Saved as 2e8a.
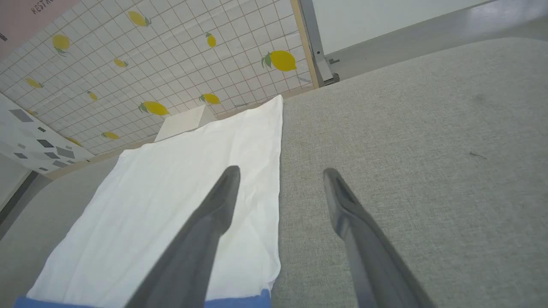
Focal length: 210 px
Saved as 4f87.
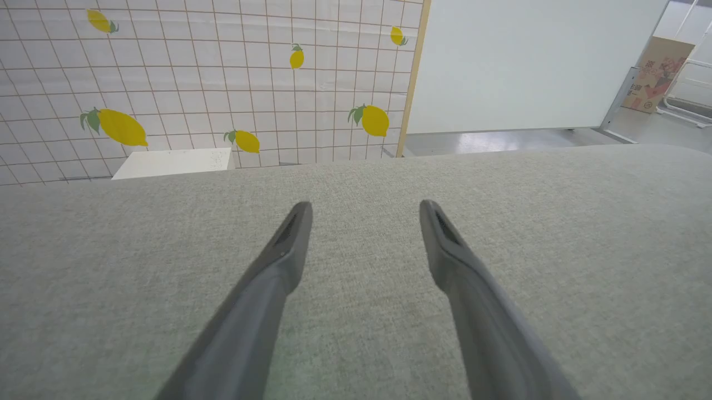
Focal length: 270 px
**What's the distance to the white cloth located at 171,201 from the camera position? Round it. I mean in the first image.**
Roughly 26 cm

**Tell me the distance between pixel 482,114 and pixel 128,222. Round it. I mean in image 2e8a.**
Roughly 41 cm

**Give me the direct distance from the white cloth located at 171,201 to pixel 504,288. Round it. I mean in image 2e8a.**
Roughly 31 cm

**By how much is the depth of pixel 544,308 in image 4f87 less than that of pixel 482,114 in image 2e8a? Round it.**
8 cm

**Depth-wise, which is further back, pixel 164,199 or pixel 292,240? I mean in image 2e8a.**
Pixel 164,199

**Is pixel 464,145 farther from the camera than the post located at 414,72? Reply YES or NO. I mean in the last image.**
YES

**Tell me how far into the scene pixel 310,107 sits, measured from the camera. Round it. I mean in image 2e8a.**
Roughly 29 cm

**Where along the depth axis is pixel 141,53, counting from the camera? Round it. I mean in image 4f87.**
Roughly 51 cm

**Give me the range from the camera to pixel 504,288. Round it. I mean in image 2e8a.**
Roughly 12 cm

